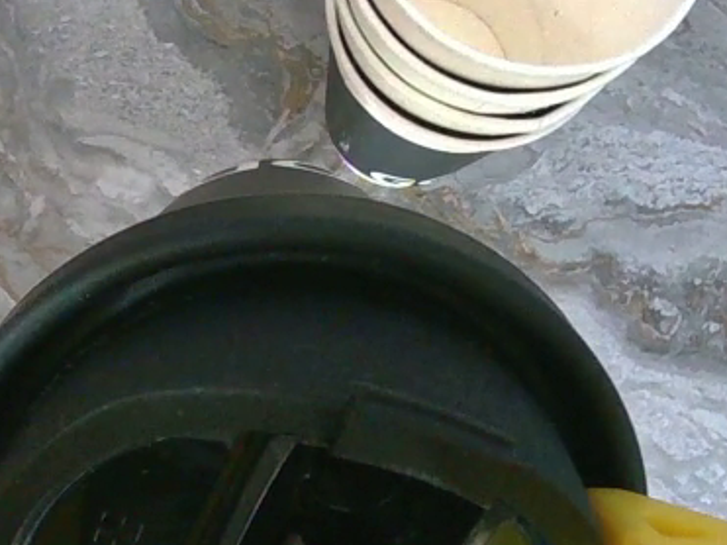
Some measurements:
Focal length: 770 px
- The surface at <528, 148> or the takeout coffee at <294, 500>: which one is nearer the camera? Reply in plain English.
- Weighing the surface at <528, 148> against the takeout coffee at <294, 500> for camera distance, the nearer is the takeout coffee at <294, 500>.
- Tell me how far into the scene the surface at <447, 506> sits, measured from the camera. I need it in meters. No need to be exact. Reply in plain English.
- From where the picture was taken, the surface at <447, 506> is about 0.08 m away.
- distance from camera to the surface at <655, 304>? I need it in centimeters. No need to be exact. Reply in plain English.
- From the lens, the surface at <655, 304> is about 35 cm away.
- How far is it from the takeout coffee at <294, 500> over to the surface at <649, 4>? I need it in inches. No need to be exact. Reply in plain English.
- The straight-line distance between the takeout coffee at <294, 500> and the surface at <649, 4> is 7 in.
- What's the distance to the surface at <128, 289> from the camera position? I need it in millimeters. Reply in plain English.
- The distance from the camera to the surface at <128, 289> is 79 mm.
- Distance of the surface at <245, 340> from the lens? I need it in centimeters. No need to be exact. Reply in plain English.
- The estimated depth of the surface at <245, 340> from the camera is 7 cm.
